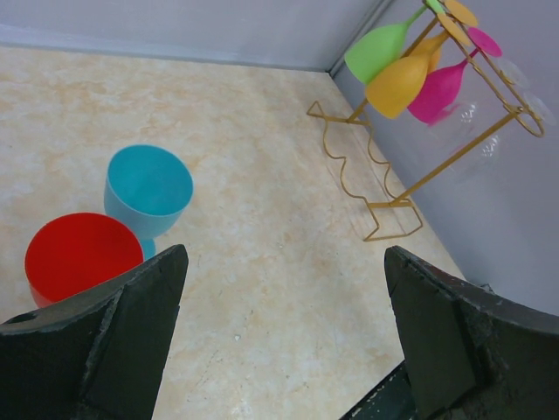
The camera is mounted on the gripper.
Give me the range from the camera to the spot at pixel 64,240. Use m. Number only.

0.285

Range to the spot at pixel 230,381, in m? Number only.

0.432

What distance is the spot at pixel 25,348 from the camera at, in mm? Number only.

59

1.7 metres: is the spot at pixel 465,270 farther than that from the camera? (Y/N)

N

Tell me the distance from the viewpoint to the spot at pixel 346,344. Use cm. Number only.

54.7

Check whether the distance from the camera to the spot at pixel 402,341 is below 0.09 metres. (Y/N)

N

